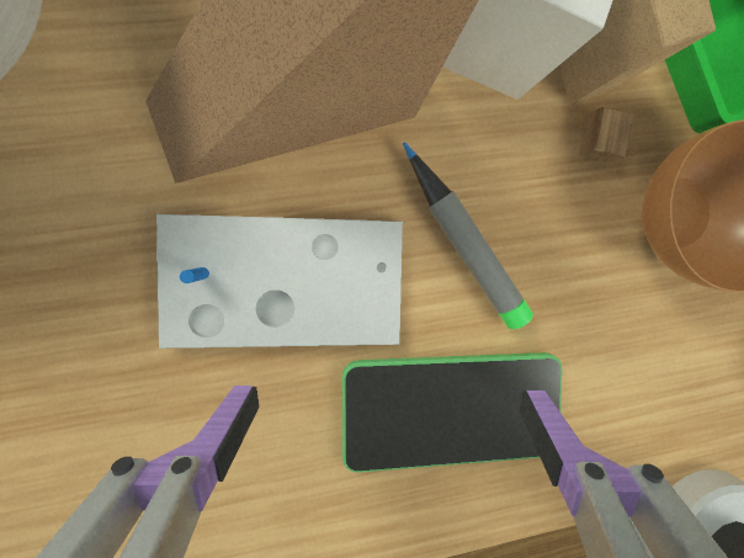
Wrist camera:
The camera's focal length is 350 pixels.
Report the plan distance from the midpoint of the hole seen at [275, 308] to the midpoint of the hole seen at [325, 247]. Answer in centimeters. 4.6
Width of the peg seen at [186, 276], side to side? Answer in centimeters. 0.7
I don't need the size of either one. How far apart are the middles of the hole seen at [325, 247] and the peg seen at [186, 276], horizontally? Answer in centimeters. 6.9
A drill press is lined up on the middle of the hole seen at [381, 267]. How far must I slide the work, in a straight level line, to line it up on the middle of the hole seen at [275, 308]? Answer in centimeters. 6.6
